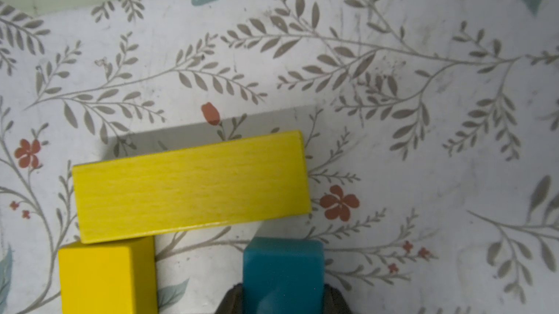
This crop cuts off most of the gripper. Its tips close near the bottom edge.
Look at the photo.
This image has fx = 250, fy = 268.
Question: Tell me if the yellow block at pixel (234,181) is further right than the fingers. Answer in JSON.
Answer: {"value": false}

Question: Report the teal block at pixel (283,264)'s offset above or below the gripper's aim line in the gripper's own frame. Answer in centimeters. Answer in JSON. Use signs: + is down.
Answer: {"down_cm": -2.3}

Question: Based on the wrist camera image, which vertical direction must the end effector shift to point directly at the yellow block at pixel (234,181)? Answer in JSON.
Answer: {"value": "up"}

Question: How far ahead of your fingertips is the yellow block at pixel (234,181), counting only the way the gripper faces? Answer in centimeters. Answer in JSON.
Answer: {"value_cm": 1.5}

